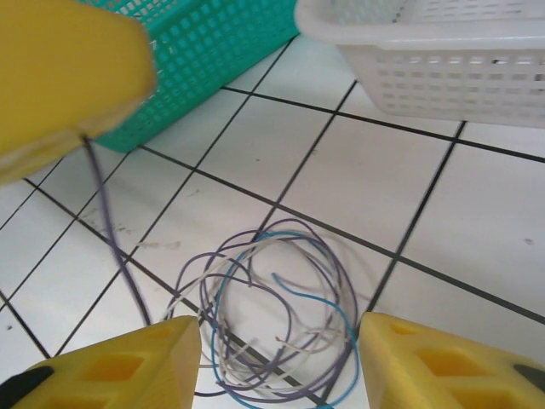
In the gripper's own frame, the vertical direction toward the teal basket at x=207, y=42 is up.
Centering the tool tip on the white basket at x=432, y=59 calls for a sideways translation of 9 cm right.
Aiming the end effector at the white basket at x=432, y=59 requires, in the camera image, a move up.
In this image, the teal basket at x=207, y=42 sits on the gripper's left.
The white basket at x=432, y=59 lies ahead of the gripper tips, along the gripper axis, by 13 cm.
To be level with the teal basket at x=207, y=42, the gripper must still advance 28 cm.
